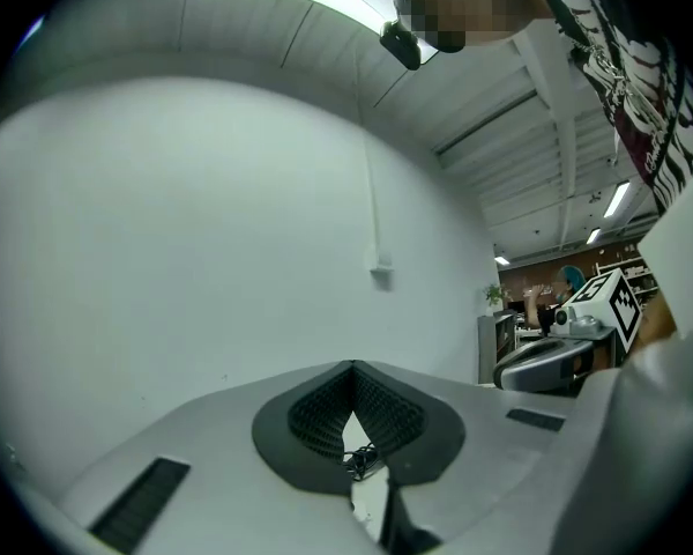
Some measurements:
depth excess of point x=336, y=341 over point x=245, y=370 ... 0.148 m
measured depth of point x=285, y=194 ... 0.544 m
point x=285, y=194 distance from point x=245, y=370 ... 0.553 m
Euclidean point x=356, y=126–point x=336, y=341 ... 1.123 m
